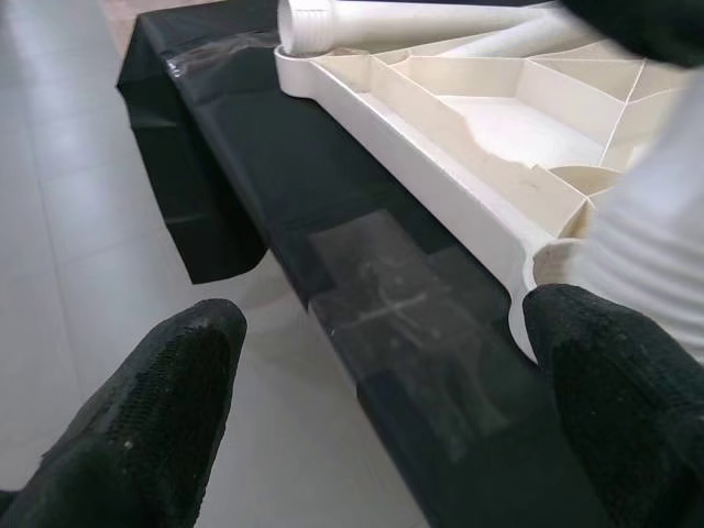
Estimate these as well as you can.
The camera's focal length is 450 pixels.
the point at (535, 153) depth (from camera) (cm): 30.2
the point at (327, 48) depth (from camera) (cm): 35.9
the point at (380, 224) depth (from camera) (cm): 26.0
